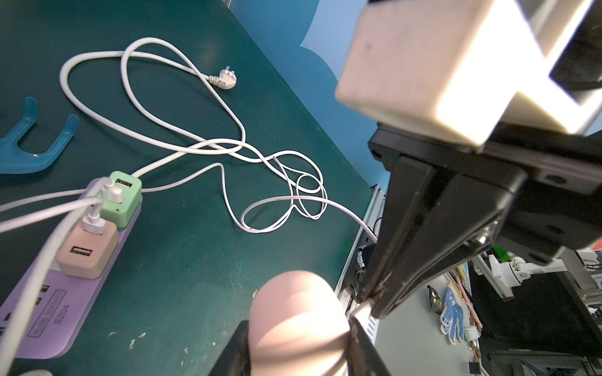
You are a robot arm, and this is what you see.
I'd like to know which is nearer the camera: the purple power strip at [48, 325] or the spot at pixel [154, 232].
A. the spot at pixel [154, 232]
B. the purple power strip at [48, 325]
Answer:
B.
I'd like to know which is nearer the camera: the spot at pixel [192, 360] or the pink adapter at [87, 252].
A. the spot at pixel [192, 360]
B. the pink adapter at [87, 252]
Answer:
B.
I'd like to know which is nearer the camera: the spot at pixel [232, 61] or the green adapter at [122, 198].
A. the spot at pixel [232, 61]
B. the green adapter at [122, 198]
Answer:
B.
